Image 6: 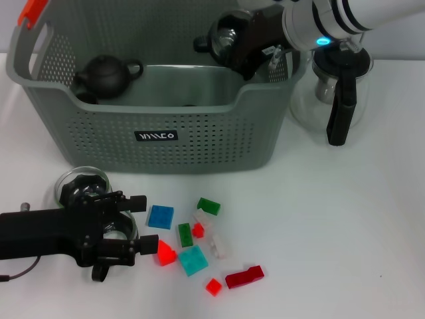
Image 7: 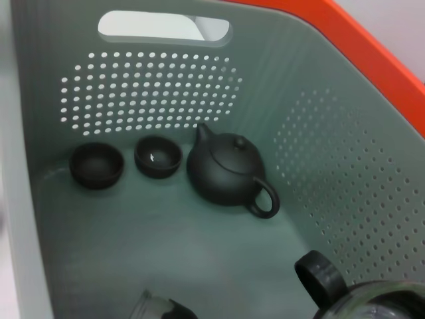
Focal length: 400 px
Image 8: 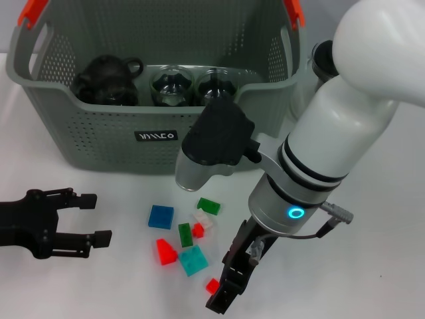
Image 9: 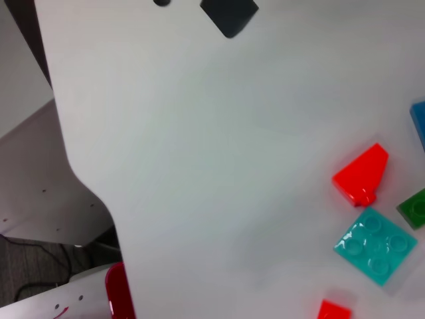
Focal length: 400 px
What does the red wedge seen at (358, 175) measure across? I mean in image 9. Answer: Around 0.8 in, I'd say.
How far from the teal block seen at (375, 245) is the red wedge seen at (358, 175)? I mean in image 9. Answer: About 1.5 in, straight-line.
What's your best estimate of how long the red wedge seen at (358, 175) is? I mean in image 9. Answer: 1.1 in end to end.
